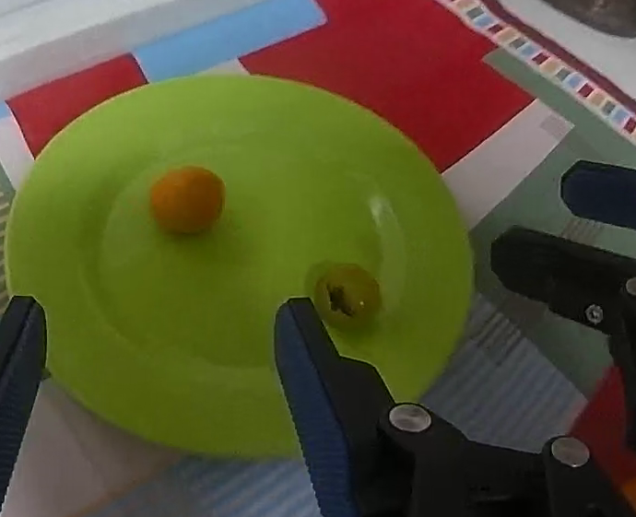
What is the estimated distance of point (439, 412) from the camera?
0.24 metres

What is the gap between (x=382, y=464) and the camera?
0.08m

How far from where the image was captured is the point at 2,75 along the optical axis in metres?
0.27

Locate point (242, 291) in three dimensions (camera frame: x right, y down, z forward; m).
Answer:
(-0.033, 0.015, 0.252)

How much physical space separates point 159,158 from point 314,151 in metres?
0.08

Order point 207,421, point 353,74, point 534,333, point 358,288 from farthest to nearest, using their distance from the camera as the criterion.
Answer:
1. point 353,74
2. point 534,333
3. point 358,288
4. point 207,421

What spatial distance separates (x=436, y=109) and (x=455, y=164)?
0.171 ft

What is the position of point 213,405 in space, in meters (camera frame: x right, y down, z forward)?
(-0.037, 0.056, 0.209)

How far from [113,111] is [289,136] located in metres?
0.10

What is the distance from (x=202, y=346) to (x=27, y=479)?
90 mm

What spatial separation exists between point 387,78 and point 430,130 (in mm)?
53

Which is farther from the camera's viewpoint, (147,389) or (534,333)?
(534,333)

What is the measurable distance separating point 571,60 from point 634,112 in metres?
0.07

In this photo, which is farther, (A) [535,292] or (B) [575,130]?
(B) [575,130]

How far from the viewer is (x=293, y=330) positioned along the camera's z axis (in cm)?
11.2

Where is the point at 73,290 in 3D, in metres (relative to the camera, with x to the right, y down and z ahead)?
(-0.102, 0.016, 0.222)

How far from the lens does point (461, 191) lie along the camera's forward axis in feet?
1.06

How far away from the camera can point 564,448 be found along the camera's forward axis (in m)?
0.08

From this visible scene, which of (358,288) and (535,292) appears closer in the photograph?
(535,292)

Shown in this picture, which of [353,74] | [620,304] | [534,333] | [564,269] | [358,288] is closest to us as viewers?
[620,304]

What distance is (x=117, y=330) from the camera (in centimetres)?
22.1

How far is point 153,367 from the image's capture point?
0.21 meters

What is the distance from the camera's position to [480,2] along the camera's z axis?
1.560 feet
